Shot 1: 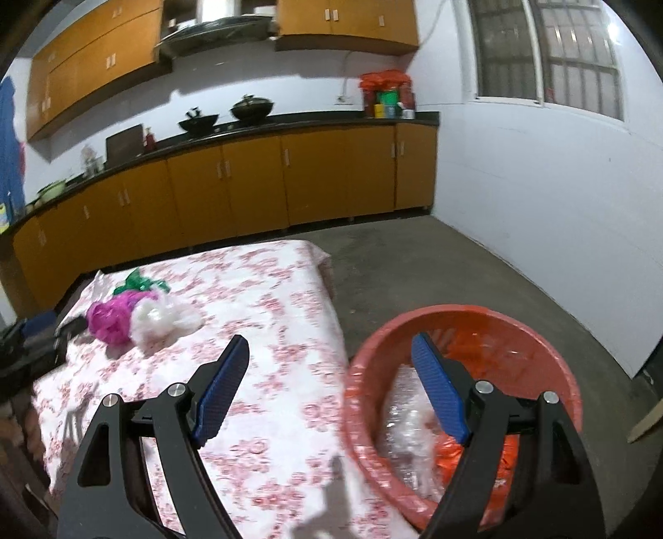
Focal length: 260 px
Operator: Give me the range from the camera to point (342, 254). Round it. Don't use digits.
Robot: Fifty-eight inches.
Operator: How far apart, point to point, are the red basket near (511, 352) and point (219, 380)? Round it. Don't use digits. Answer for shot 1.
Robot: Fourteen inches.
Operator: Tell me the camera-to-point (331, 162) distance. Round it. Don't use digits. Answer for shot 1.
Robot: Sixty-one inches.
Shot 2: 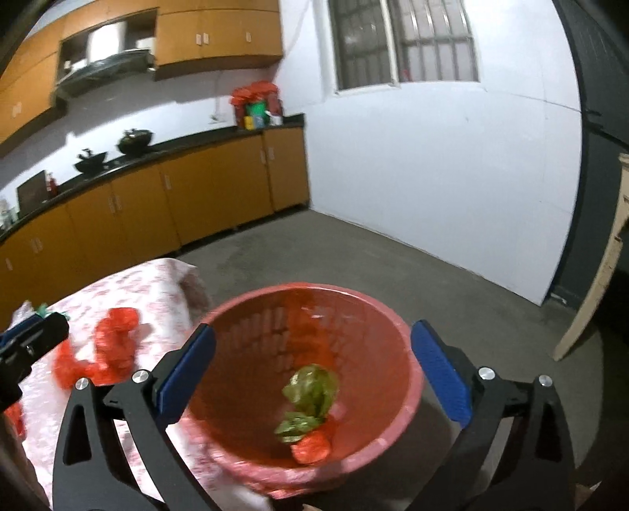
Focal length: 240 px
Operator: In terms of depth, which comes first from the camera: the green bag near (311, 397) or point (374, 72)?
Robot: The green bag near (311, 397).
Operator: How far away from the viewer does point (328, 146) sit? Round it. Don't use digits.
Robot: Sixty-six inches.
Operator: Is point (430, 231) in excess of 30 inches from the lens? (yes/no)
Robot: Yes.
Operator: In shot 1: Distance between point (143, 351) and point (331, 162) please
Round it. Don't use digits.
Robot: Sixty-one inches.
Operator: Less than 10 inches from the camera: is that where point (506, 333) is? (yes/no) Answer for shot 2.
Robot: No.
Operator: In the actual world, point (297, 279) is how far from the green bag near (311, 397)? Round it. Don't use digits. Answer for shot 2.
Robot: Thirty-eight inches.
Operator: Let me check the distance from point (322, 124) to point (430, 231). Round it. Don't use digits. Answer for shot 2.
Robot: Forty-three inches.
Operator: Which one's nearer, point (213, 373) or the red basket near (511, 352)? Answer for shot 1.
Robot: Point (213, 373).
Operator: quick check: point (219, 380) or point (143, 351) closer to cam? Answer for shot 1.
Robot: Point (219, 380).
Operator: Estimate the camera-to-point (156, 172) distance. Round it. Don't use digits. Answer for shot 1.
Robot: Forty-nine inches.
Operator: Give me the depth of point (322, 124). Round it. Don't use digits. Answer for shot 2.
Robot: Sixty-three inches.
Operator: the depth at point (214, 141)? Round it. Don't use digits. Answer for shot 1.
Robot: Fifty-one inches.
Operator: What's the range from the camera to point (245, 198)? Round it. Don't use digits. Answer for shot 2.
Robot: Sixty-eight inches.
